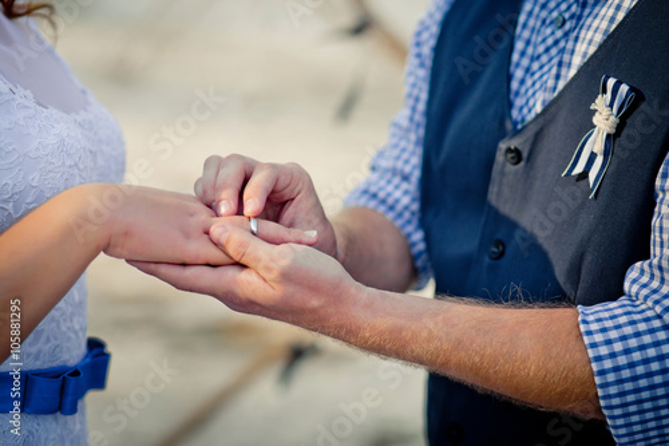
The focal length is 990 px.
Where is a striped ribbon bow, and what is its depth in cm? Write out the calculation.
Location: (601, 133)
Edge pixels: (590, 197), (618, 81)
Apparent span = sqrt((618 - 590)^2 + (197 - 81)^2) = 119 px
Real span: about 8.5 cm
Depth = focal length * real span / apparent span = 990 * 8.5 / 119 = 70.7 cm
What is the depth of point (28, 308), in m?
0.629
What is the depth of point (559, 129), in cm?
73.7
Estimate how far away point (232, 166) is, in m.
0.764
